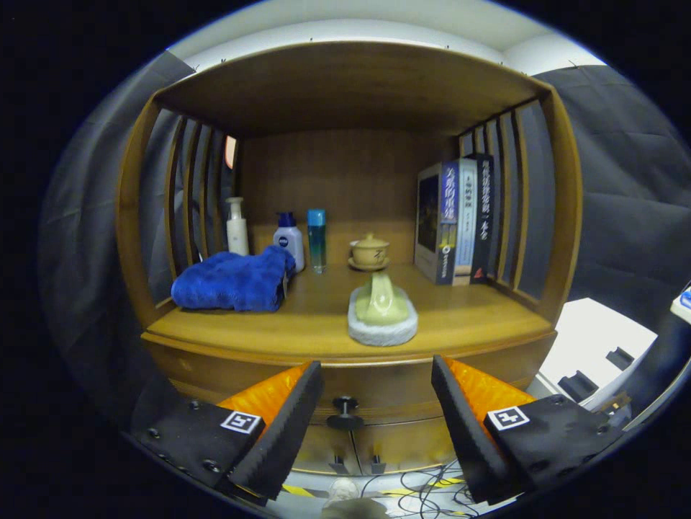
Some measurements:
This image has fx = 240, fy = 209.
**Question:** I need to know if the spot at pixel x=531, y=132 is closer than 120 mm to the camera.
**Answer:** no

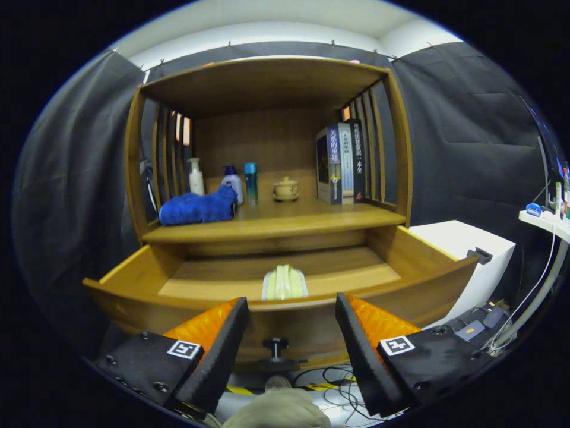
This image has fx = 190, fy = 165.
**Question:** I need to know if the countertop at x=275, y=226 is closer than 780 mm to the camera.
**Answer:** yes

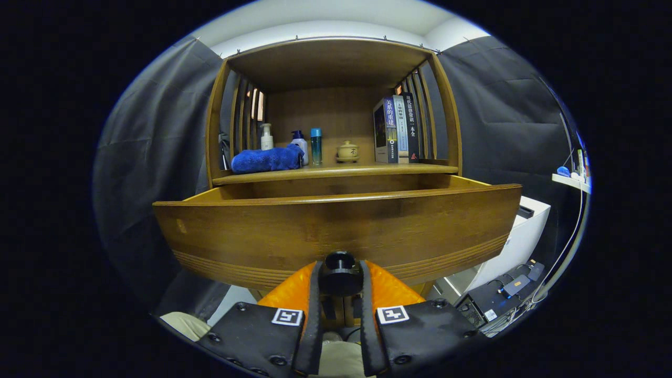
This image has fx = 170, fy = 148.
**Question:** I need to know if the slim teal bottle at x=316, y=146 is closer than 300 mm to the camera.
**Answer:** no

